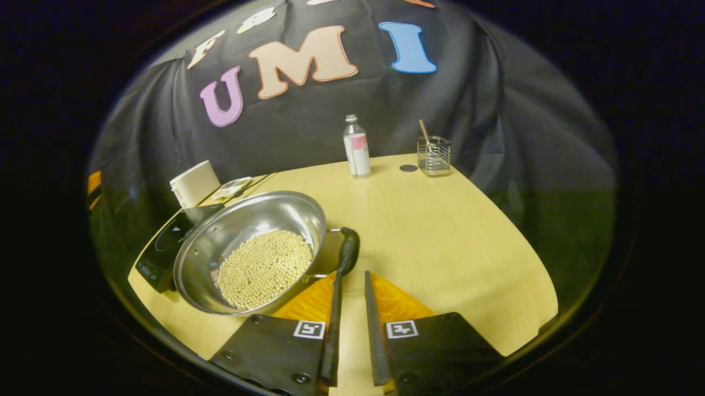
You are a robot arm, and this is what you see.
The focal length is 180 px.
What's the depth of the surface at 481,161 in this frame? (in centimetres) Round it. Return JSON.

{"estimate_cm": 60}

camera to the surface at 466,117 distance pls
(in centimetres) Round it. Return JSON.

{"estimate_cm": 50}

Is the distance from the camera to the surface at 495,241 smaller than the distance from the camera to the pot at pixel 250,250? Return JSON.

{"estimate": true}

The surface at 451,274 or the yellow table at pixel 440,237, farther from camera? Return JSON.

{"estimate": "yellow table at pixel 440,237"}

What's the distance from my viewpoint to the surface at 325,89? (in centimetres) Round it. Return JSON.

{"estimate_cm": 48}

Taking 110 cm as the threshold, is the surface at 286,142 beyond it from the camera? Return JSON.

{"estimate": false}

